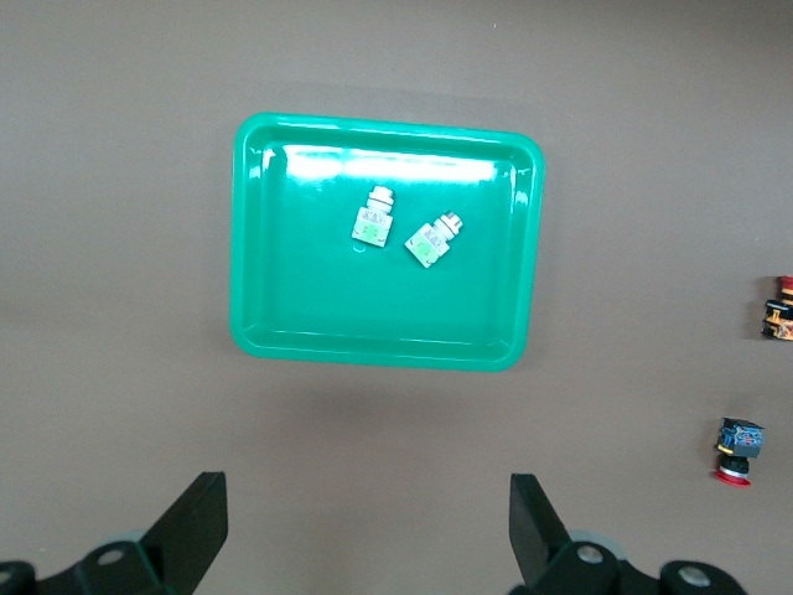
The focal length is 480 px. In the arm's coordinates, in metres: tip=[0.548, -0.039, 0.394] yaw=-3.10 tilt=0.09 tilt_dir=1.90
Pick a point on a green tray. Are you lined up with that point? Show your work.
Green tray: pixel (317, 294)
Going straight down, the gripper lands at: (382, 296)
Gap right in the picture ≈ -0.075 m
Gap up in the picture ≈ 0.005 m
Picture right, in the arm's axes = (cos(yaw), sin(yaw)) = (cos(-3.10), sin(-3.10)) = (-0.999, -0.042)
Picture up, in the arm's axes = (-sin(yaw), cos(yaw)) = (0.042, -0.999)
Move = gap right · picture right + gap up · picture up = -0.075 · (-0.999, -0.042) + 0.005 · (0.042, -0.999) = (0.075, -0.002) m
Goal = tip + move = (0.548, -0.039) + (0.075, -0.002) = (0.623, -0.041) m
Distance to move = √(0.075² + (-0.002)²) = 0.075 m
Lined up (within 0.02 m)? 0.075 ≥ 0.02, so no
